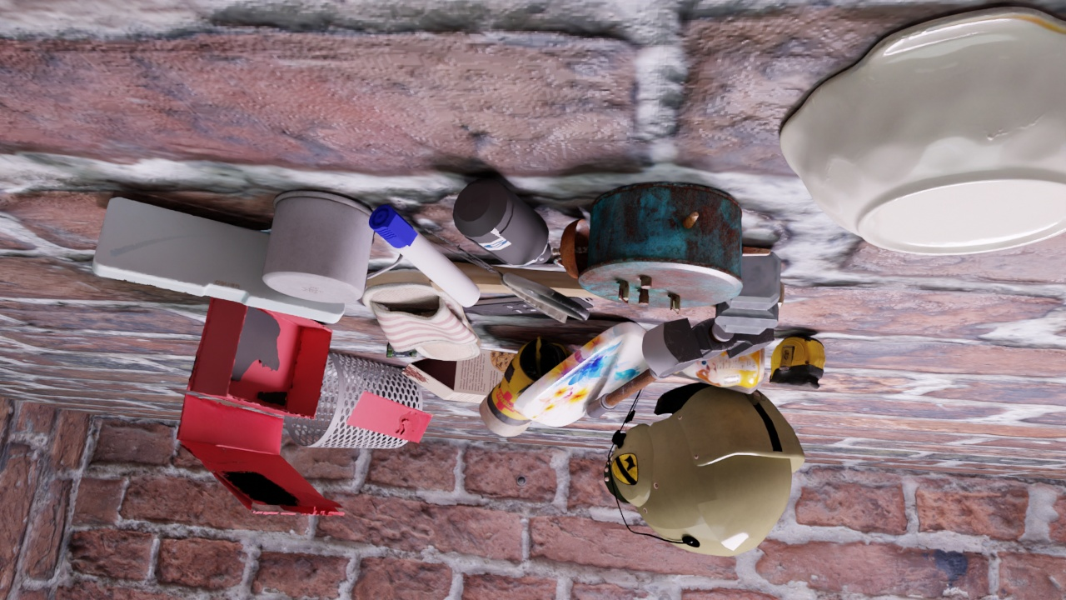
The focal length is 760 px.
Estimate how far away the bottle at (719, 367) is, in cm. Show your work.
Edges: (680, 373), (768, 364)
Actual size across the view ≈ 11.0 cm
Size in pixels = √((768 − 680)² + (373 − 364)²) = 88 px
Distance = focal length × actual size / size in pixels = 760 × 11.0 / 88 = 95.0 cm
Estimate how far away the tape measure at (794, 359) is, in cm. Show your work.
Edges: (770, 361), (825, 361)
Actual size across the view ≈ 6.5 cm
Size in pixels = 825 − 770 = 55 px
Distance = focal length × actual size / size in pixels = 760 × 6.5 / 55 = 89.8 cm
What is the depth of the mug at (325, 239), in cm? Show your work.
Edges: (267, 244), (372, 244)
Actual size across the view ≈ 8.6 cm
Size in pixels = 372 − 267 = 105 px
Distance = focal length × actual size / size in pixels = 760 × 8.6 / 105 = 62.2 cm
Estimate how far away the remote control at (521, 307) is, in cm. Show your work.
Edges: (470, 308), (593, 307)
Actual size across the view ≈ 13.8 cm
Size in pixels = √((593 − 470)² + (308 − 307)²) = 123 px
Distance = focal length × actual size / size in pixels = 760 × 13.8 / 123 = 85.3 cm
